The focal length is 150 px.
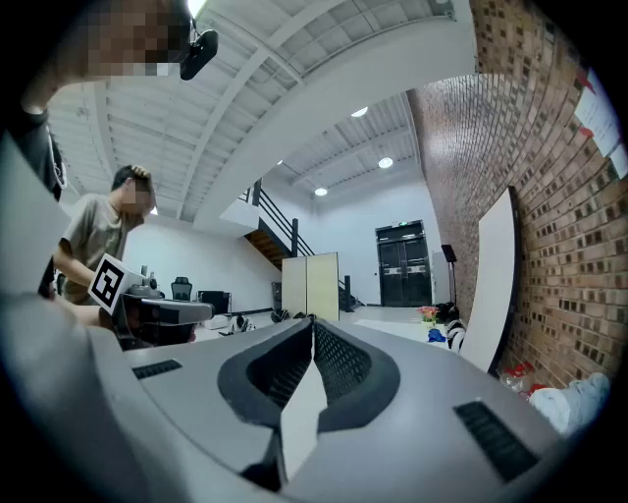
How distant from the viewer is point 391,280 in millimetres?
5573

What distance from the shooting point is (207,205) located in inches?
96.14

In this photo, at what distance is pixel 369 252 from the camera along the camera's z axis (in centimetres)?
619.4

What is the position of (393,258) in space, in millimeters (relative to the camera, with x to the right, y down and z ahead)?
(3274, 400, 5611)

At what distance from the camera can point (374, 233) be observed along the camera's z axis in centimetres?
616.8

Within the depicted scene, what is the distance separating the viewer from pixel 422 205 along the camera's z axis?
16.457 feet

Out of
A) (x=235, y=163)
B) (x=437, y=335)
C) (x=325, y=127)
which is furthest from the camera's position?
(x=235, y=163)

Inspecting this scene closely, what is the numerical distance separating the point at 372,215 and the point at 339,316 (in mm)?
4834

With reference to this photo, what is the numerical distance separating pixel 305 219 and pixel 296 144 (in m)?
5.907

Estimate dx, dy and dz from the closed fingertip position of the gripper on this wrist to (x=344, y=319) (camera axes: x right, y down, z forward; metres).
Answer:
(0.939, 2.066, 4.035)

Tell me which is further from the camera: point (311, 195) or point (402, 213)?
point (311, 195)

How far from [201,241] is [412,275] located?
289.02 inches

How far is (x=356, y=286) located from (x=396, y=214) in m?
3.533

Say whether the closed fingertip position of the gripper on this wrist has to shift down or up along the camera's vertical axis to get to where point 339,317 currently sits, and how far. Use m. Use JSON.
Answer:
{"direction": "down", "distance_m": 1.505}

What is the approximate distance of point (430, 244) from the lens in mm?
4735

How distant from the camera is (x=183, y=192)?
2164mm

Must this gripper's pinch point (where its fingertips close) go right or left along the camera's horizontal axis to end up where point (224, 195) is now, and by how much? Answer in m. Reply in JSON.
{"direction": "left", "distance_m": 1.509}

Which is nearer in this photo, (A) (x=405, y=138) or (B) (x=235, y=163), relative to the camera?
(B) (x=235, y=163)

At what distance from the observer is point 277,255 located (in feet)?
17.089

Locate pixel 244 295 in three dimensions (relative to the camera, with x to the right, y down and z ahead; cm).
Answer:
(-228.1, 152.6, 452.4)

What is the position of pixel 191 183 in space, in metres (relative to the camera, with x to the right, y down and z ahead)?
(-2.370, -1.280, 2.256)

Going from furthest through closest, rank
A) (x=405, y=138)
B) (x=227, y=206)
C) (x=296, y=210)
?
(x=296, y=210) → (x=405, y=138) → (x=227, y=206)

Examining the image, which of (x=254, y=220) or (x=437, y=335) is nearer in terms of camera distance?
(x=437, y=335)

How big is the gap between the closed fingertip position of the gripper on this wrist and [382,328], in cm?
133.8

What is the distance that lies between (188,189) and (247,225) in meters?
1.609

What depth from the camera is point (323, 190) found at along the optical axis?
20.762 feet

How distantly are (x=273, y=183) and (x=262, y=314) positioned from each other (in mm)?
5222
